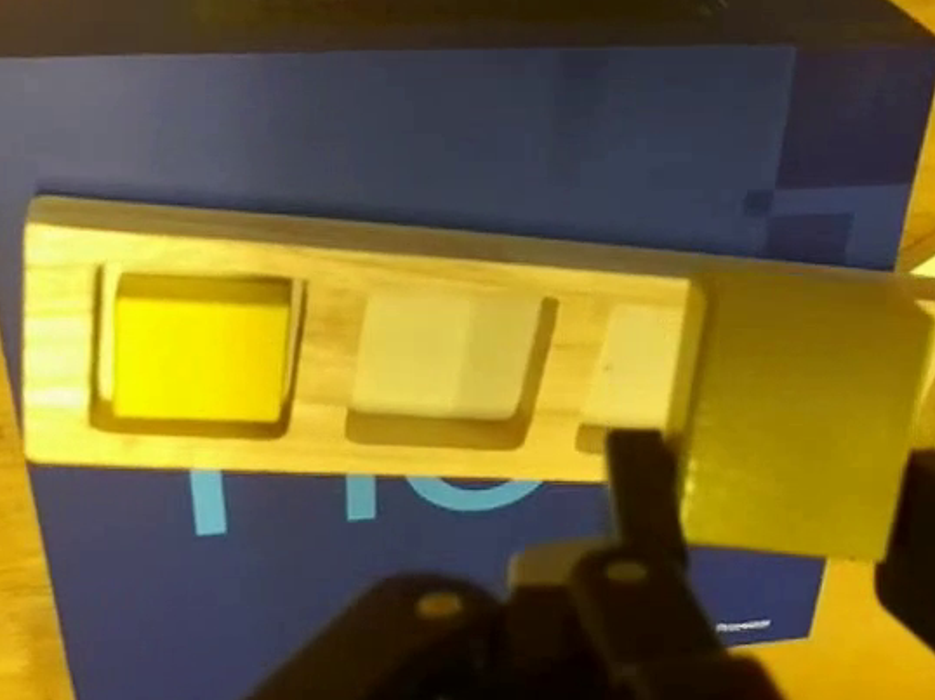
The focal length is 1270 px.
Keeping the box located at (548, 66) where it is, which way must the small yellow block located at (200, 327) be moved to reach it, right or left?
right
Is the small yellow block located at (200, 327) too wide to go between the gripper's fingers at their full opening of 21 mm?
yes
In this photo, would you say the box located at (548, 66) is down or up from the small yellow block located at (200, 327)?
up
